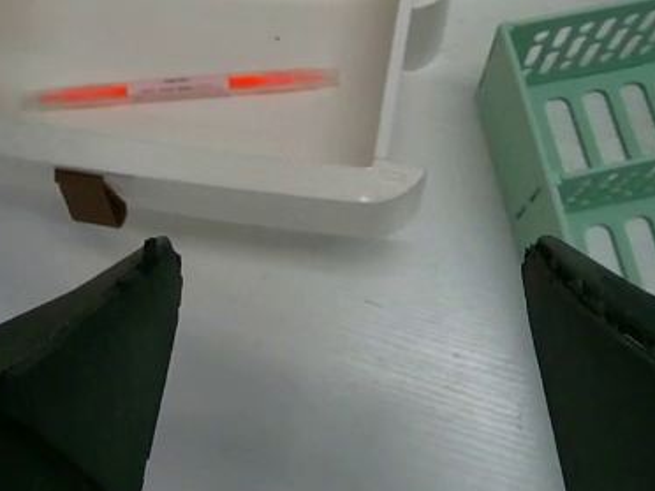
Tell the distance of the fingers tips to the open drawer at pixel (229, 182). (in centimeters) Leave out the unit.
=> 11.4
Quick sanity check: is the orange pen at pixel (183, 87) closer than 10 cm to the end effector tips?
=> no
